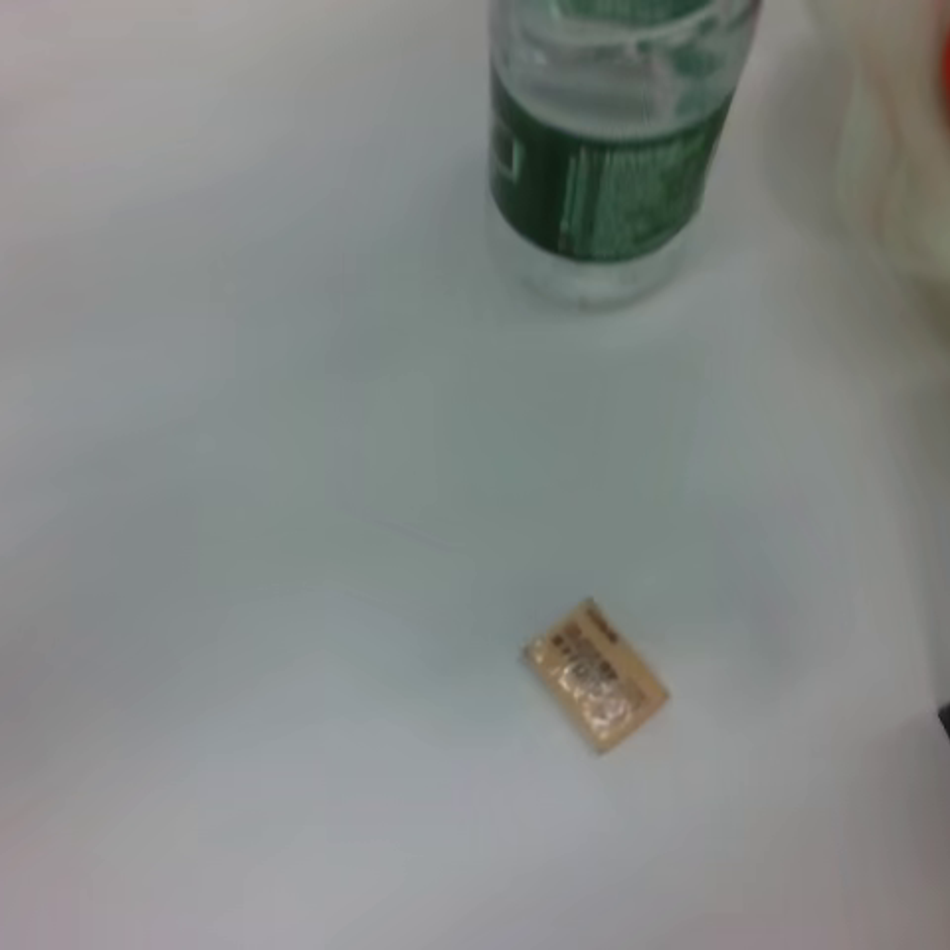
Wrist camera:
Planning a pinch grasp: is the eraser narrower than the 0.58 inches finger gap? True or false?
False

